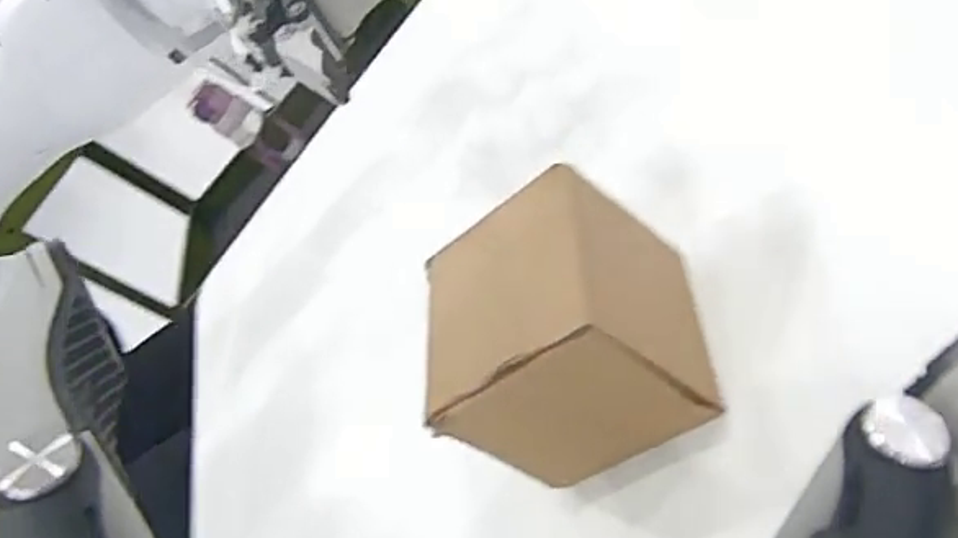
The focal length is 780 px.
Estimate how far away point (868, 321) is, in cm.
27.0
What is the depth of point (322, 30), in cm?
34.4
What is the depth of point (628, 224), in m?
0.326
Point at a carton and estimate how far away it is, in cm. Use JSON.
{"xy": [568, 334], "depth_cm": 25.8}
